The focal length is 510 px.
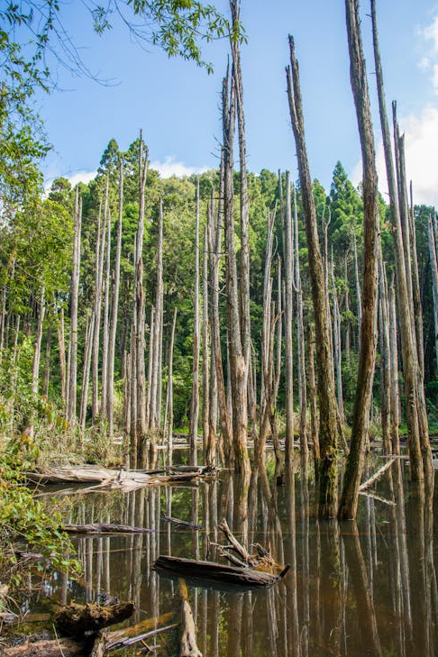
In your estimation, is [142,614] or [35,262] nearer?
[142,614]

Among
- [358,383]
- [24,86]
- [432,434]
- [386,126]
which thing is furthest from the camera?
[432,434]

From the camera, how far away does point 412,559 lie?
15.8 feet

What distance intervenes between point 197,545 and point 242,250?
798 cm

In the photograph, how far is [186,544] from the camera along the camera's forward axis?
18.7 feet

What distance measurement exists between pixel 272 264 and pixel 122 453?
2256cm

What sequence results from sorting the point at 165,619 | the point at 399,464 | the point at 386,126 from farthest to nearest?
1. the point at 399,464
2. the point at 386,126
3. the point at 165,619

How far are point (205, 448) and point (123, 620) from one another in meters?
11.2

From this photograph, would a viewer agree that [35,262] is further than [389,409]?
No

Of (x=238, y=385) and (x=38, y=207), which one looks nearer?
(x=38, y=207)

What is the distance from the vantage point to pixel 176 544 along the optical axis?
5.71 m

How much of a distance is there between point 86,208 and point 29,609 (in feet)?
97.5

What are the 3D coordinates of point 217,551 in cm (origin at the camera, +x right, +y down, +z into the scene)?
(-1, 232, 532)

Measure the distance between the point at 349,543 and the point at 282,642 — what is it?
2.59m

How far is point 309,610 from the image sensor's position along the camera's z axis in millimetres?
3616

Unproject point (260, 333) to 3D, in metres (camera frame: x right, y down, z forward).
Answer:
(2.72, 0.36, 33.95)

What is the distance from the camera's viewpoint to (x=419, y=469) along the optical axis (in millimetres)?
9865

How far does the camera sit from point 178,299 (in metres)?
30.3

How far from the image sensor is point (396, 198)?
1137cm

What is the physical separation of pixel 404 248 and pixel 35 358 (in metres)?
12.4

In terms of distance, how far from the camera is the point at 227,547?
4675mm

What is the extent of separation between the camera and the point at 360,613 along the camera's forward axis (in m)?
3.55

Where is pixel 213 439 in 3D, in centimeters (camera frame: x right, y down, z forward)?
(-16, 302, 1392)
